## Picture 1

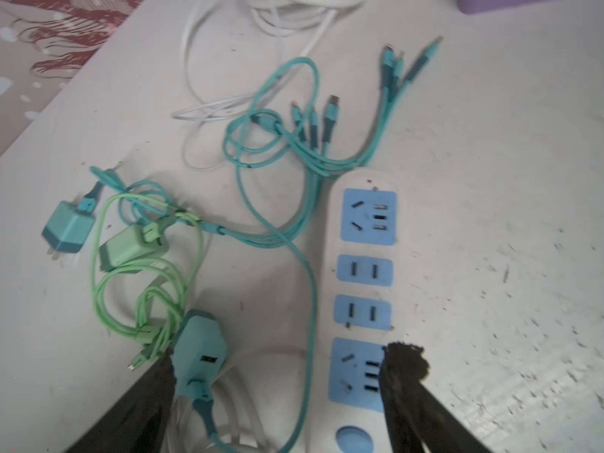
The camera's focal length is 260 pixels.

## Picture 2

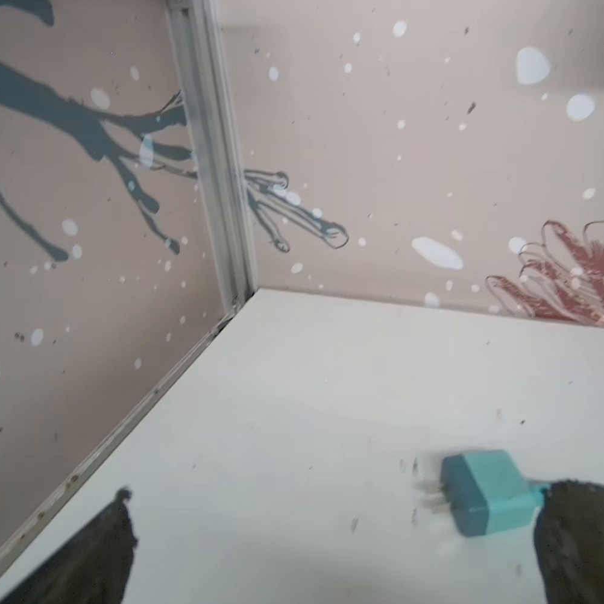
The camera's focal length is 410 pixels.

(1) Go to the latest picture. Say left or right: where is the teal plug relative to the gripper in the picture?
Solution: right
